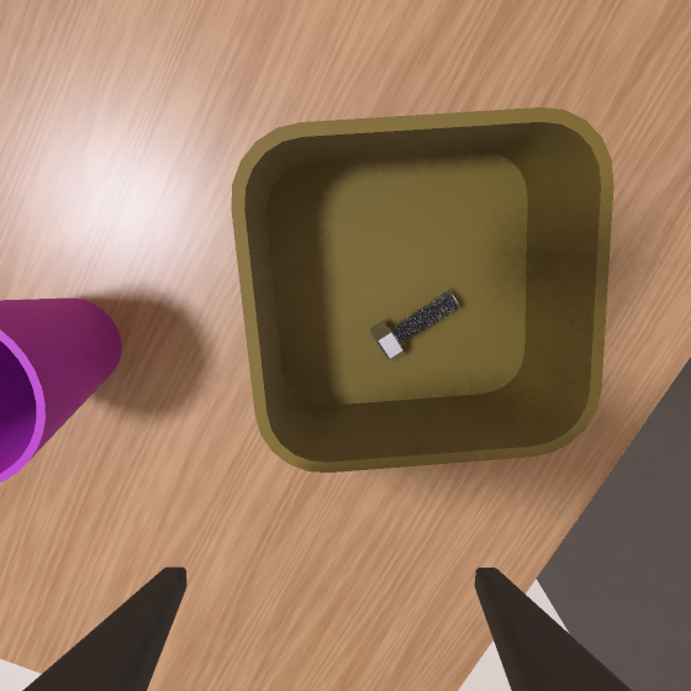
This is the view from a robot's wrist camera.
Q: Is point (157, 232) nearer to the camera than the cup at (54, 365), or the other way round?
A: cup at (54, 365)
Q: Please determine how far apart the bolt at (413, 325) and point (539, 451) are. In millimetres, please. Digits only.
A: 82
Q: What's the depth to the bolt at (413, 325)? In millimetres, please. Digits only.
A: 241
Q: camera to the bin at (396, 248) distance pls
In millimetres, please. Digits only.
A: 245
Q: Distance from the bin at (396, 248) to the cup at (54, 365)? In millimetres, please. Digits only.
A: 159
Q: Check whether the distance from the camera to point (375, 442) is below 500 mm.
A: Yes
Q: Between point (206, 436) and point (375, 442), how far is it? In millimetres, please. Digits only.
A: 105
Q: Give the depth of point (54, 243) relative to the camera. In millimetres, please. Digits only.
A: 241
